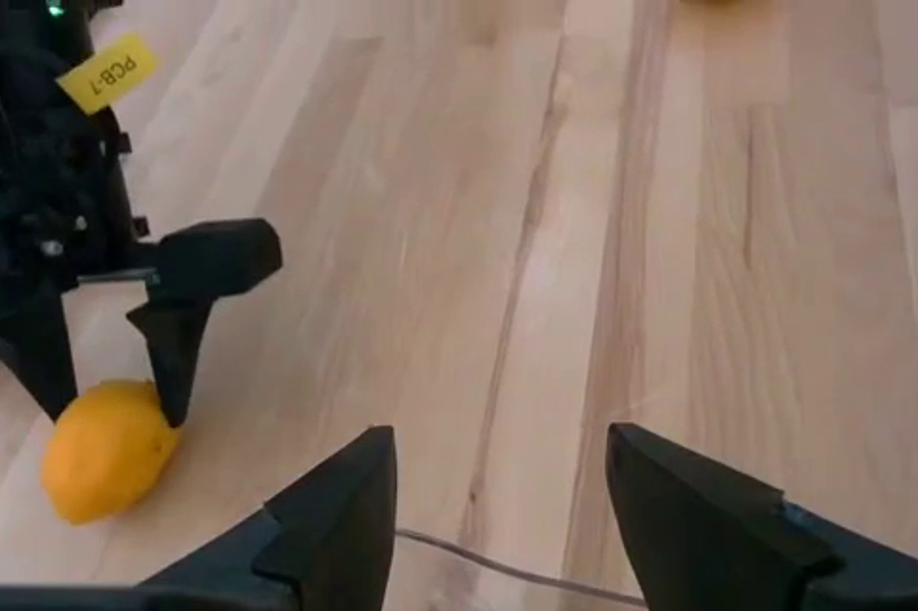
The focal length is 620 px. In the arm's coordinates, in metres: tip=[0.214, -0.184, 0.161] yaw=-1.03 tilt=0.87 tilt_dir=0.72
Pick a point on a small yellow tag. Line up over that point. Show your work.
Small yellow tag: pixel (105, 71)
Spot straight below the gripper: (549, 591)
Error right in the picture ≈ -0.163 m
Error up in the picture ≈ 0.192 m
Picture right, in the arm's axes = (cos(yaw), sin(yaw)) = (cos(-1.03), sin(-1.03)) = (0.515, -0.857)
Picture up, in the arm's axes = (-sin(yaw), cos(yaw)) = (0.857, 0.515)
Move = error right * picture right + error up * picture up = -0.163 * (0.515, -0.857) + 0.192 * (0.857, 0.515) = (0.081, 0.239) m
Goal = tip + move = (0.214, -0.184) + (0.081, 0.239) = (0.295, 0.055) m
Distance to move = sqrt(0.081^2 + 0.239^2) = 0.252 m
Already lined up (within 0.02 m)? 0.252 >= 0.02, so no
